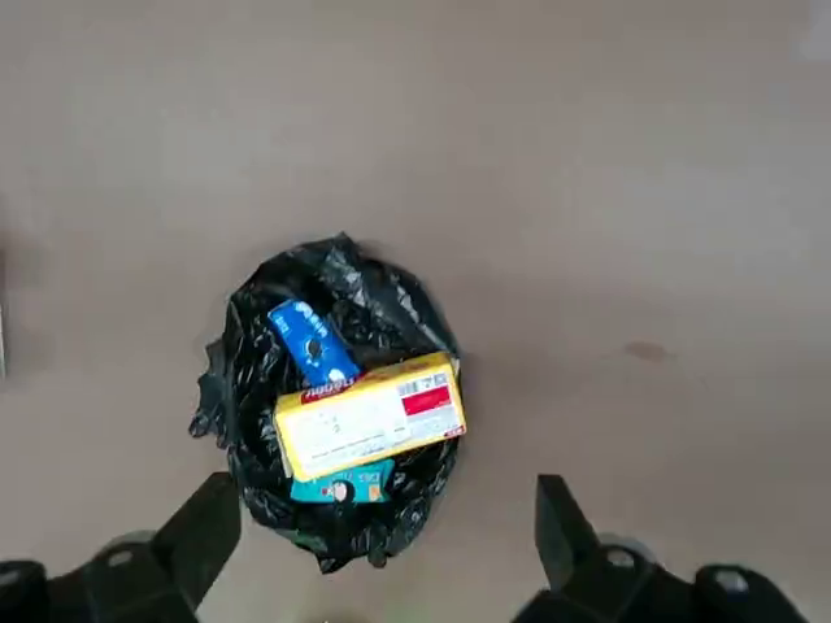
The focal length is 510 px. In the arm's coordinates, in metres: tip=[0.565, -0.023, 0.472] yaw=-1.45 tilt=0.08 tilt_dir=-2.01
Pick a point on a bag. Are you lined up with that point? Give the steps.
Bag: at (379, 308)
Where the gripper would land: (391, 303)
Offset right in the image: about -0.013 m
Offset up in the image: about -0.004 m
Image right, in the arm's axes = (cos(yaw), sin(yaw)) = (cos(-1.45), sin(-1.45)) = (0.121, -0.993)
Image up, in the arm's axes = (-sin(yaw), cos(yaw)) = (0.993, 0.121)
Move = offset right * image right + offset up * image up = -0.013 * (0.121, -0.993) + (-0.004) * (0.993, 0.121) = (-0.006, 0.012) m
Goal = tip + move = (0.565, -0.023) + (-0.006, 0.012) = (0.559, -0.011) m
Length of the move = sqrt((-0.006)^2 + 0.012^2) = 0.013 m
Lined up (within 0.02 m)? 0.013 < 0.02, so yes
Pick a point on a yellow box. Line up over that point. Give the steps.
Yellow box: at (342, 425)
Where the gripper would land: (391, 303)
Offset right in the image: about -0.056 m
Offset up in the image: about -0.133 m
Image right, in the arm's axes = (cos(yaw), sin(yaw)) = (cos(-1.45), sin(-1.45)) = (0.121, -0.993)
Image up, in the arm's axes = (-sin(yaw), cos(yaw)) = (0.993, 0.121)
Move = offset right * image right + offset up * image up = -0.056 * (0.121, -0.993) + (-0.133) * (0.993, 0.121) = (-0.139, 0.040) m
Goal = tip + move = (0.565, -0.023) + (-0.139, 0.040) = (0.426, 0.017) m
Length of the move = sqrt((-0.139)^2 + 0.040^2) = 0.145 m
Lined up before the move (within 0.02 m)? 0.145 >= 0.02, so no
